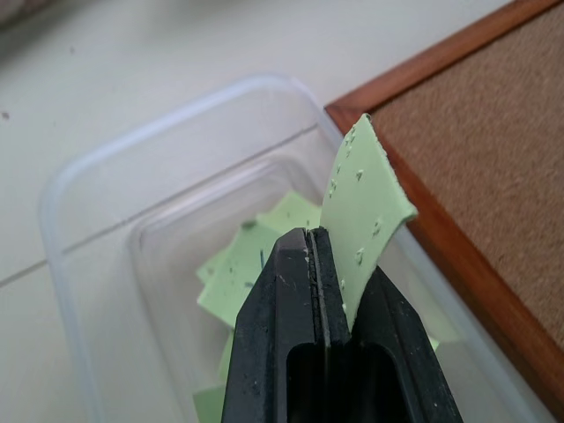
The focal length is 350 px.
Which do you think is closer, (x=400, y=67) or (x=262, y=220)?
(x=262, y=220)

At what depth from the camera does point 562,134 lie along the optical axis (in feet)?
0.702

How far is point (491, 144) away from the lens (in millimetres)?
217

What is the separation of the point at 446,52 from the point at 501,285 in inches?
6.54

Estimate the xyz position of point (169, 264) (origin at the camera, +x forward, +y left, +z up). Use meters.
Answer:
(0.190, 0.062, -0.028)

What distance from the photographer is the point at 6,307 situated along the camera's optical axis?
0.190m

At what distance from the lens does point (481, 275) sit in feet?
0.612

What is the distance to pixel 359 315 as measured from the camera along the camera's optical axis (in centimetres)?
6.4

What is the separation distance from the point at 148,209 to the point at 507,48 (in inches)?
10.57

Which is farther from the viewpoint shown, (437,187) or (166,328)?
(437,187)

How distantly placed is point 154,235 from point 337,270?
15.1cm

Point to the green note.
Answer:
(360, 212)

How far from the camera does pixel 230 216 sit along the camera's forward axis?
0.200m

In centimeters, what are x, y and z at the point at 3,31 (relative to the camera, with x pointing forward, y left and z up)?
(29.7, 24.2, 15.9)

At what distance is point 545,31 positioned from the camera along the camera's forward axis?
24.6 cm

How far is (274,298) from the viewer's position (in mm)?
67

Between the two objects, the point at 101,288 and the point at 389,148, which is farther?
the point at 389,148
